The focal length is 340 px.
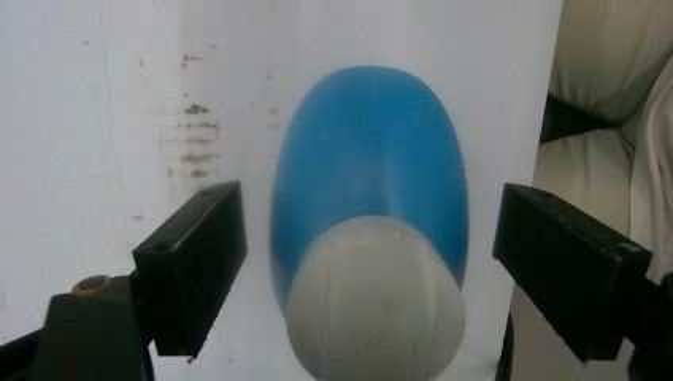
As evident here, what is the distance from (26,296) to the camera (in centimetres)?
27.7

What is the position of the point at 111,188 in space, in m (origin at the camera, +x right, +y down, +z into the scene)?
(-0.165, -0.001, 0.253)

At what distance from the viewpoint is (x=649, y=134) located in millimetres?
338

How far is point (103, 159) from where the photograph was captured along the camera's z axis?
0.25 metres

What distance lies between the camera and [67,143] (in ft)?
0.81

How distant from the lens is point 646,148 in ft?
1.12

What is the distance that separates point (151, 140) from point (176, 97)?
37mm

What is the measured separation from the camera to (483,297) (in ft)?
0.86

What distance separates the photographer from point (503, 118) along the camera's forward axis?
232 millimetres

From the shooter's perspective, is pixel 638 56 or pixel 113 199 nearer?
pixel 113 199

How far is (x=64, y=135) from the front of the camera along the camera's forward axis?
0.803ft

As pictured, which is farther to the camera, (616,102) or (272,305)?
(616,102)

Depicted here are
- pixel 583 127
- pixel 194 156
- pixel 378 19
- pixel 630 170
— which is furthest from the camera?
pixel 583 127

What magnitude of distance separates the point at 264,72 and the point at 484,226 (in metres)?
0.19

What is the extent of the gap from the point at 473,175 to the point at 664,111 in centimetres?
24.1

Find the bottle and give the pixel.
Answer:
(369,197)

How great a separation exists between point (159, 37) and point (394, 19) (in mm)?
155

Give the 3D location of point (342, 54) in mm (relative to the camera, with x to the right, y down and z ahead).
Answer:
(5, -89, 225)
